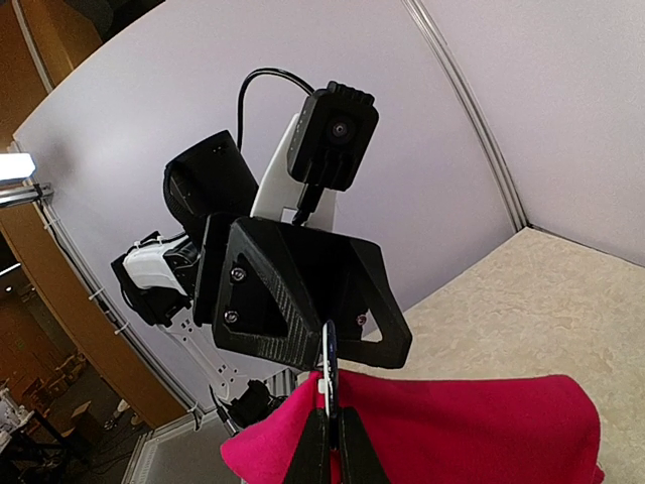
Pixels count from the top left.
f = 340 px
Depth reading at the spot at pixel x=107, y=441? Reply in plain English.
The z-distance from the camera to the spot at pixel x=107, y=441 is 2596 millimetres.

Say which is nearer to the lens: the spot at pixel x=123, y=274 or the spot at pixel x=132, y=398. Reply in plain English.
Of the spot at pixel x=132, y=398 and the spot at pixel x=123, y=274, the one nearer the lens is the spot at pixel x=123, y=274.

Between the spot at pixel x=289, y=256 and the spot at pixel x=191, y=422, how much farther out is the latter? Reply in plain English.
Subtracting the depth of the spot at pixel x=289, y=256 from that of the spot at pixel x=191, y=422 gives 671 millimetres.

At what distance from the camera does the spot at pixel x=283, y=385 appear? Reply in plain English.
The image puts the spot at pixel x=283, y=385 at a depth of 793 millimetres.

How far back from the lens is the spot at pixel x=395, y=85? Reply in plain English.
Judging by eye, the spot at pixel x=395, y=85 is 720 millimetres from the camera.

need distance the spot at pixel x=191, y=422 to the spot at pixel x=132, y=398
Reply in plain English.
A string stretched from the spot at pixel x=191, y=422 to the spot at pixel x=132, y=398 would measure 998 millimetres.

